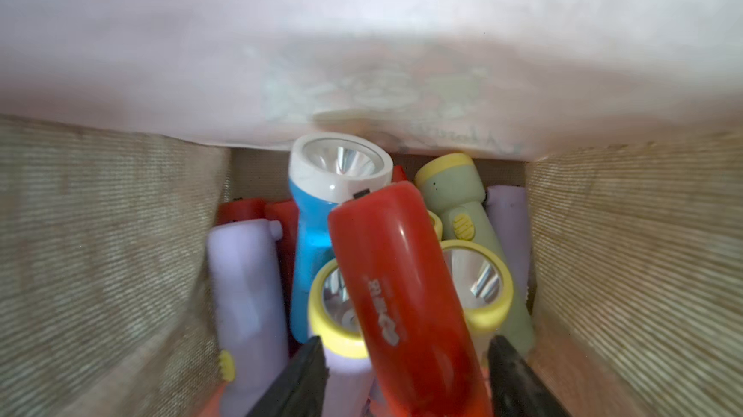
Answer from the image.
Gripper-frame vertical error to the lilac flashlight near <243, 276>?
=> down: 3.3 centimetres
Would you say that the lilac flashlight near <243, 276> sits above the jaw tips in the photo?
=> yes
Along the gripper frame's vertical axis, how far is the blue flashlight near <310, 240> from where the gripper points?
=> up: 0.1 centimetres
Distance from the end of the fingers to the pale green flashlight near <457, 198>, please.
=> approximately 10.6 centimetres
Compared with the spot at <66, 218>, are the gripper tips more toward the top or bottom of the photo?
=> bottom
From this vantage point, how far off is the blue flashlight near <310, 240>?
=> approximately 14.1 centimetres
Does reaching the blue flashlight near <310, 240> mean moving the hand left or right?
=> left
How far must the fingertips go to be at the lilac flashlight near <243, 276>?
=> approximately 11.9 centimetres
